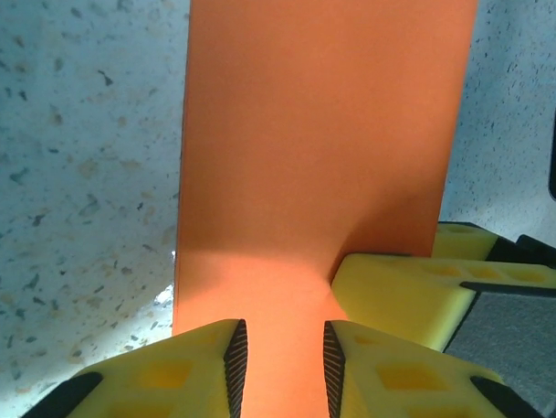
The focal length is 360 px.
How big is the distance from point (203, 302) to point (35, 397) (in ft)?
0.148

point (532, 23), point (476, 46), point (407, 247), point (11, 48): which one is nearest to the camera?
point (11, 48)

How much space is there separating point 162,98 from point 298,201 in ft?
0.156

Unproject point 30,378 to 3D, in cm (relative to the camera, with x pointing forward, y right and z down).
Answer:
(8.3, -5.8, 3.9)

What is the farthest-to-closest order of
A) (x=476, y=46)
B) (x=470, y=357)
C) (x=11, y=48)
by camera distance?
(x=476, y=46) > (x=470, y=357) > (x=11, y=48)

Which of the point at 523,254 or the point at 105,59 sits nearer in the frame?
the point at 105,59

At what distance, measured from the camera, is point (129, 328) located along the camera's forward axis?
0.313 feet

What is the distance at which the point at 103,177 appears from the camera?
7.9 centimetres

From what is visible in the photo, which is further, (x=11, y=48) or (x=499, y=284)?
(x=499, y=284)

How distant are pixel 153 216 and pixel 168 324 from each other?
0.035 m

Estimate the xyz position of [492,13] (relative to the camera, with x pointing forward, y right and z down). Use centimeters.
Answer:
(16.4, 10.1, -9.2)

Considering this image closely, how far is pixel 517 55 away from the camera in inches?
7.79

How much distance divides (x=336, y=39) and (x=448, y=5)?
38mm

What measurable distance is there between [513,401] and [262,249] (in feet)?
0.228

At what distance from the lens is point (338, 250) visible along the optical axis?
0.385 feet

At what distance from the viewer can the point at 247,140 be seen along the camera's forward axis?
0.310ft

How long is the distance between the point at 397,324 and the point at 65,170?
90mm

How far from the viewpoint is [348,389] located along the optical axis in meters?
0.064

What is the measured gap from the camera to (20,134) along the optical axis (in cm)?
6.6

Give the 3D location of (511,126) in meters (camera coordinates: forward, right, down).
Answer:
(0.228, 0.152, -0.053)

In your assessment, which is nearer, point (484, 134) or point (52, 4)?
point (52, 4)

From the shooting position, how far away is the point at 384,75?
0.104 metres

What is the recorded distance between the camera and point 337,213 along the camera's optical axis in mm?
113
